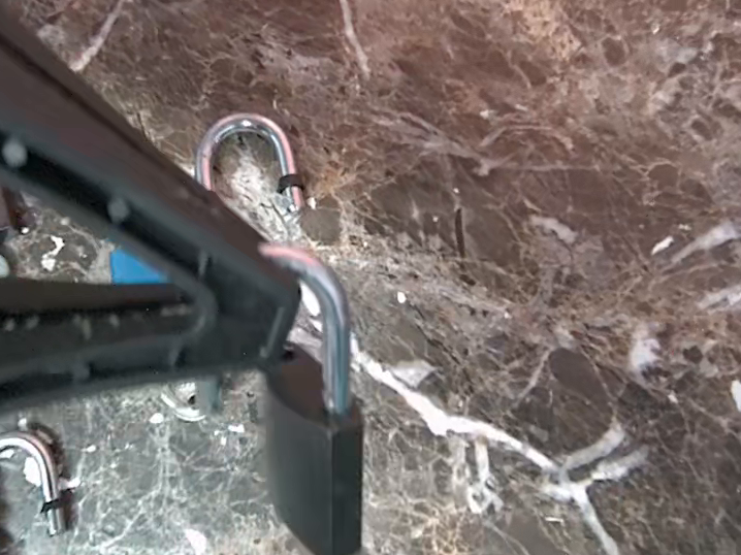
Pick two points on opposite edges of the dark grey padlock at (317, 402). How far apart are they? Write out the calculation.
Real span ≈ 1.5 cm
Opposite edges: (269, 403), (356, 402)
Span in pixels = √((356 - 269)² + (403 - 402)²) = 87 px
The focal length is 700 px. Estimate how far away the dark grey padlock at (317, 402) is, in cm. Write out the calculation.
Depth = focal length · real span / span in pixels = 700 · 1.5 / 87 = 12.1 cm
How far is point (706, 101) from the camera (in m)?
0.24
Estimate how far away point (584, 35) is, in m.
0.26
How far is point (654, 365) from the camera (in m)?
0.23
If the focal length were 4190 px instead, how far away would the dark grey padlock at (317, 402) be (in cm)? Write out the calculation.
Depth = focal length · real span / span in pixels = 4190 · 1.5 / 87 = 72.2 cm
